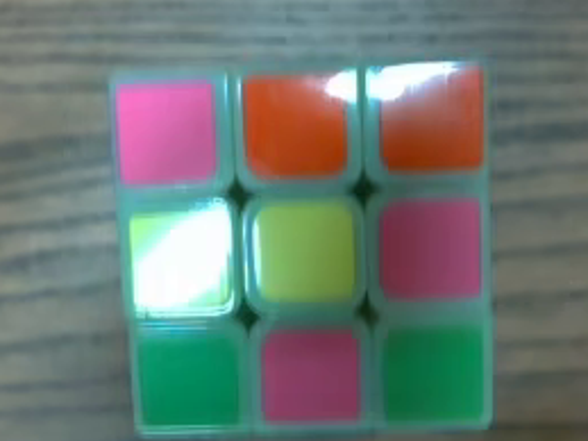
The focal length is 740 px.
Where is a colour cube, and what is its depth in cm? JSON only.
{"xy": [307, 203], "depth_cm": 10.8}
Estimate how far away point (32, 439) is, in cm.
17.4
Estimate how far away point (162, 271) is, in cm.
11.0
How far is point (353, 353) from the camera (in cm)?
11.1
